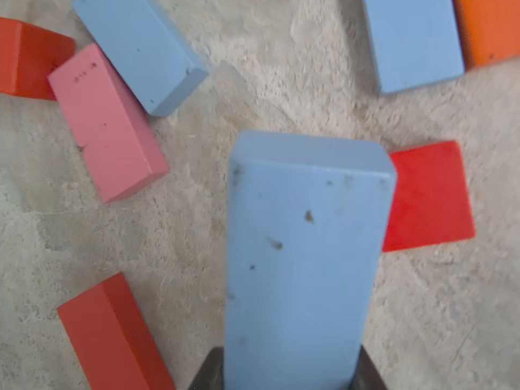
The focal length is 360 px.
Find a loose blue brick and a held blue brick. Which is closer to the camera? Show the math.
Loose blue brick: pixel (137, 34), depth ≈ 14.7 cm
Held blue brick: pixel (299, 271), depth ≈ 7.3 cm
Compare the depths: 7.3 < 14.7
Closer: held blue brick
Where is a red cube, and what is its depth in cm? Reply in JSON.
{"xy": [429, 196], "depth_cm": 11.4}
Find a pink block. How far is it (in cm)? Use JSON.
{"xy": [107, 123], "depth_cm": 15.3}
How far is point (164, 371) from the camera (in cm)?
16.5
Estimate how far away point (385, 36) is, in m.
0.126
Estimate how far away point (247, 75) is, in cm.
15.2
